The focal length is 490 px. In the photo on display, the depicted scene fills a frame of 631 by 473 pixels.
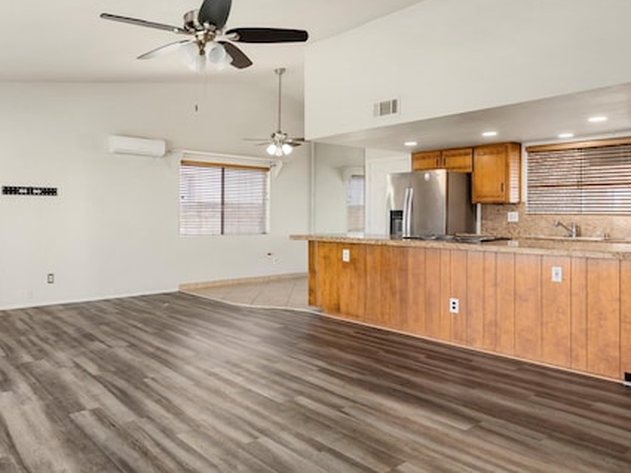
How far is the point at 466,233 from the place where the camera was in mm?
6544

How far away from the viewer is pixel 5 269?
579cm

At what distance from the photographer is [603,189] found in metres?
5.85

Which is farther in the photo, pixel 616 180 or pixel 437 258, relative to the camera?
pixel 616 180

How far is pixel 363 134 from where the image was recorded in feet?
17.6

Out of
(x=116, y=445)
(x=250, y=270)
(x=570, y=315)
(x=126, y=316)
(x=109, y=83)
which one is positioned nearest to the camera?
(x=116, y=445)

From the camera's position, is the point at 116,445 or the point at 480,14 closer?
the point at 116,445

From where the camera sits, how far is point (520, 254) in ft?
13.9

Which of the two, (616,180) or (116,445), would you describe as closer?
(116,445)

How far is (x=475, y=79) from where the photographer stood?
13.8 feet

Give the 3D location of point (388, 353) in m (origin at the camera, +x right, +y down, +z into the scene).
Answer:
(0.61, 1.00, 4.30)

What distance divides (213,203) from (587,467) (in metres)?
6.60

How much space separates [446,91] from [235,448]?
3419 millimetres

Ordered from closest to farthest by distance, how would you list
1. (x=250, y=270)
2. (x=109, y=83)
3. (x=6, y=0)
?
(x=6, y=0), (x=109, y=83), (x=250, y=270)

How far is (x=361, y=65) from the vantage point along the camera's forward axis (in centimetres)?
504

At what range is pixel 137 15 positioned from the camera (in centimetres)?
398

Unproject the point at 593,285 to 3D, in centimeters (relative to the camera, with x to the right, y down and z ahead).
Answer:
(203, 36, 389)

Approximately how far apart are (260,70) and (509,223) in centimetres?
401

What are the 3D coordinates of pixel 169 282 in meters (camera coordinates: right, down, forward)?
(-2.30, 0.72, 7.45)

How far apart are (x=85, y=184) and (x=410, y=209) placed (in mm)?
4431

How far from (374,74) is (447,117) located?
2.95 feet

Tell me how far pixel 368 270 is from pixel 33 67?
4.35 metres

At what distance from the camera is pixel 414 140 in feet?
19.4
